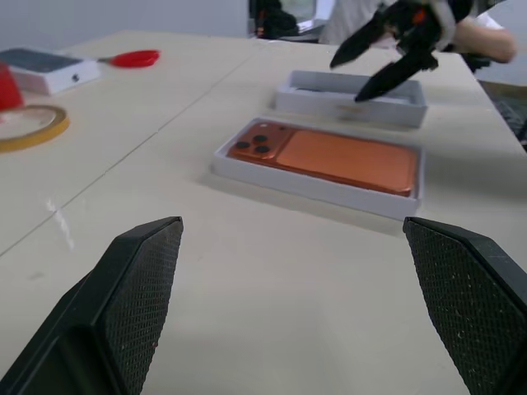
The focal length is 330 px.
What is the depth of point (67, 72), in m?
0.48
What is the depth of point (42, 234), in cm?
23.9
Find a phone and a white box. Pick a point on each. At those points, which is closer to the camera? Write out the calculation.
Phone: at (380, 166), depth ~ 27.6 cm
White box: at (407, 107), depth ~ 37.1 cm
Depths: 27.6 < 37.1
Answer: phone
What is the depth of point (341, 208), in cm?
25.8
